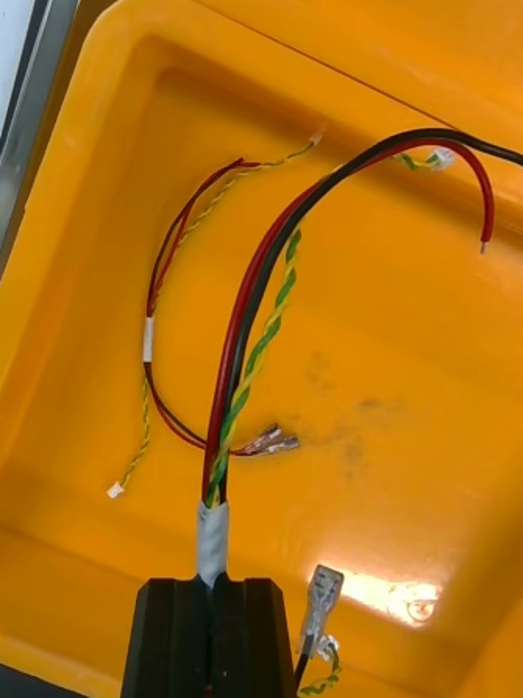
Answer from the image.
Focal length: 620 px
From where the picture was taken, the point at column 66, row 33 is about 0.244 meters away.
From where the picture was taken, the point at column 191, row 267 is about 0.301 meters away.
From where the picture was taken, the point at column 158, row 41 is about 0.210 meters away.
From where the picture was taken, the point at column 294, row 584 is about 0.368 meters away.
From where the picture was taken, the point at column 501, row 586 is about 0.374 meters away.
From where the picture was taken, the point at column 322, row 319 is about 0.313 meters away.
